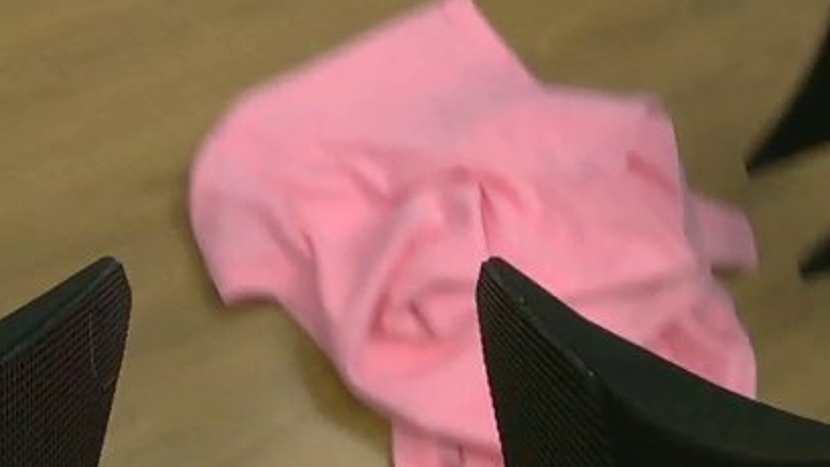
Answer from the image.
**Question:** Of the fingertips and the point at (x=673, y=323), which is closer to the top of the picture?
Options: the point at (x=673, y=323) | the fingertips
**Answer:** the fingertips

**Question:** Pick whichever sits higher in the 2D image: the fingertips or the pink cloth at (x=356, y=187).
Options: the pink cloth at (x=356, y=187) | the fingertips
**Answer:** the pink cloth at (x=356, y=187)

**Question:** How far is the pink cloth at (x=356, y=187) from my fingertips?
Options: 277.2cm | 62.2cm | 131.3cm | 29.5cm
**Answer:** 29.5cm

